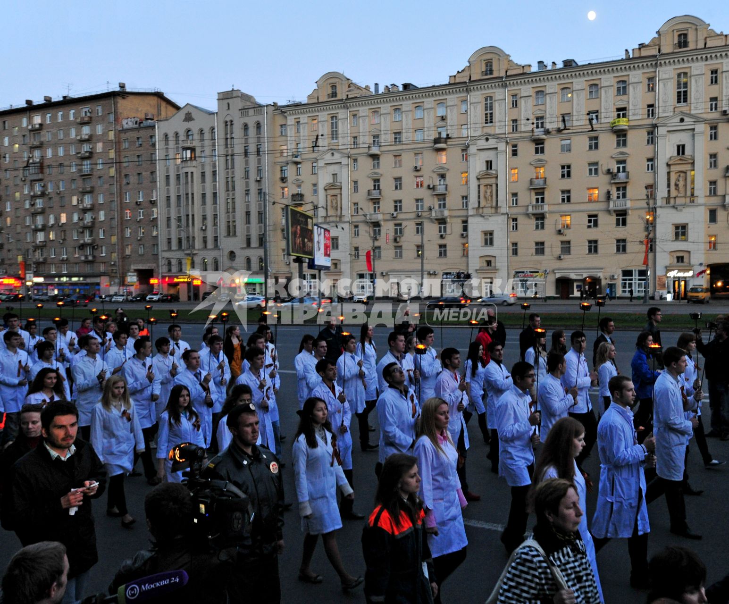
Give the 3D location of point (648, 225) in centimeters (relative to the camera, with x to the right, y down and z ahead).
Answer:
(2359, -634, 4828)

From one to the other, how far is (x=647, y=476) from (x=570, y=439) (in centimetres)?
345

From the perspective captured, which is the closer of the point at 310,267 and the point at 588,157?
the point at 310,267

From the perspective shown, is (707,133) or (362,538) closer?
(362,538)

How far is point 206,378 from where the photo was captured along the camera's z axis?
25.3 ft

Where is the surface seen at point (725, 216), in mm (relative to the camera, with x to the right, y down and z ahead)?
(32184, -7636, 51750)

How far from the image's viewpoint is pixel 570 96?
55.9 metres

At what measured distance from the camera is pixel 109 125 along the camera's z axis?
76562 millimetres

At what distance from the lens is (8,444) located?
4535 mm

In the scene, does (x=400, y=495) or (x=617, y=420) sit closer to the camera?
(x=400, y=495)

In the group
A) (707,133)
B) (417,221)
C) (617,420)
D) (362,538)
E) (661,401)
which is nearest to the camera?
(362,538)

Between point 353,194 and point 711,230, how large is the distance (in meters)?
35.6

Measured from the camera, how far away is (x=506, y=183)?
5922 cm

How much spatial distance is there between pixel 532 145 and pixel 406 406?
57.1 m

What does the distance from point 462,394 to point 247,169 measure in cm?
6566

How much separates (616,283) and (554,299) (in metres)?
6.23

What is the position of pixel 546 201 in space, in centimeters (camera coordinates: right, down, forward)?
(1825, -1009, 5816)

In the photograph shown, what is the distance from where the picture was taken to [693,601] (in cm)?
247

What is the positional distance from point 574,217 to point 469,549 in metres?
56.2

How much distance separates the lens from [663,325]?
80.3 feet

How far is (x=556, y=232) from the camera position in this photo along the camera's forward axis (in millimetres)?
57625

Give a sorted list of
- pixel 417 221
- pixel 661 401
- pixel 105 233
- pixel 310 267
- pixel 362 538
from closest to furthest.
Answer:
pixel 362 538 → pixel 661 401 → pixel 310 267 → pixel 417 221 → pixel 105 233

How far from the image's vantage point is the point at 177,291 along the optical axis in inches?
2889
